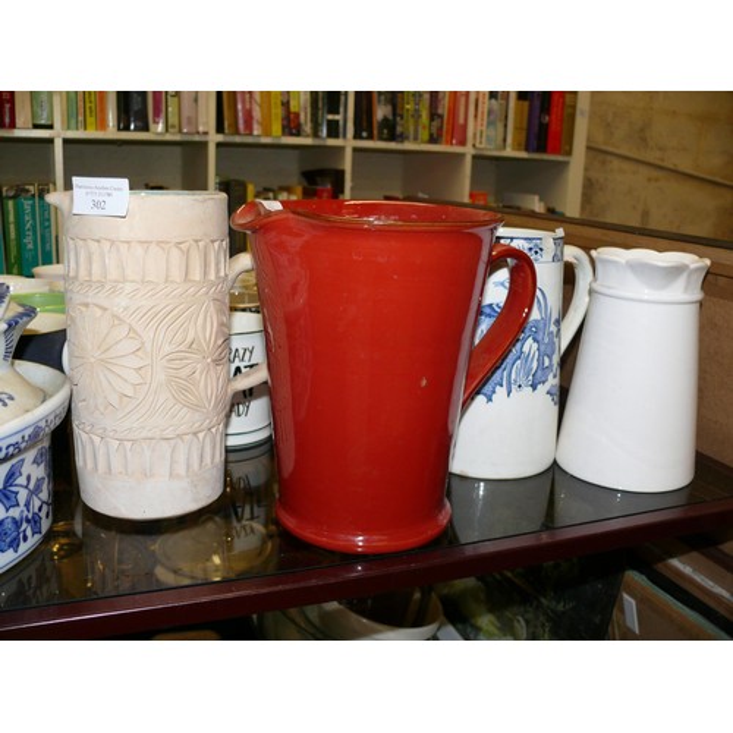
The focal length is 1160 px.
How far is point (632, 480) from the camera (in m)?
0.901
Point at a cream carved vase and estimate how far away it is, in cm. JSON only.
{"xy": [150, 352], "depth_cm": 79.6}
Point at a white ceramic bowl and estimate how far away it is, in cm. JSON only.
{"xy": [346, 623], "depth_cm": 108.7}
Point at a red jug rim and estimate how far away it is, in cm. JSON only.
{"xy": [367, 214], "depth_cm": 87.1}
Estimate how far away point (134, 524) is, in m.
0.830
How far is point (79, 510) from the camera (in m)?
0.847
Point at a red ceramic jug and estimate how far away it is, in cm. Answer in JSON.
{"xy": [373, 358], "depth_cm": 77.7}
